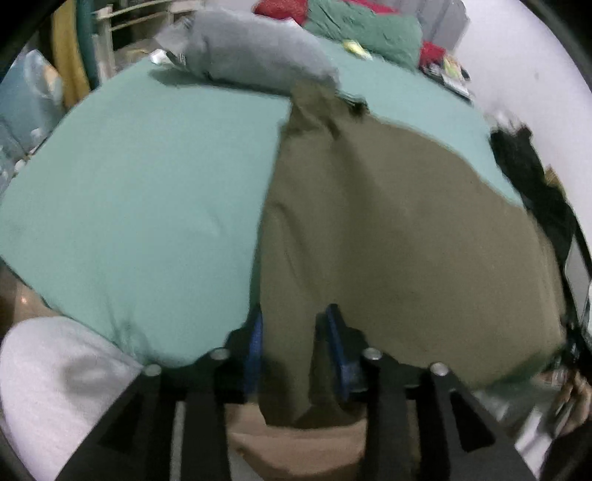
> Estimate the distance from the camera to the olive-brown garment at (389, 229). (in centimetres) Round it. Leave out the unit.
17
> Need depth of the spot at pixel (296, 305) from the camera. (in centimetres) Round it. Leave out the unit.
14
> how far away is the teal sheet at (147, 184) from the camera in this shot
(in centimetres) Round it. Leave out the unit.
18
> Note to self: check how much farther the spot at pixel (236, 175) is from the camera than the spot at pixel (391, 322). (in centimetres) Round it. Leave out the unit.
7
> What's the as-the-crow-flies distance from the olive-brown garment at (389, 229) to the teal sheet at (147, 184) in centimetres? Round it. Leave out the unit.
22
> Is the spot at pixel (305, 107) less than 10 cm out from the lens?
No.
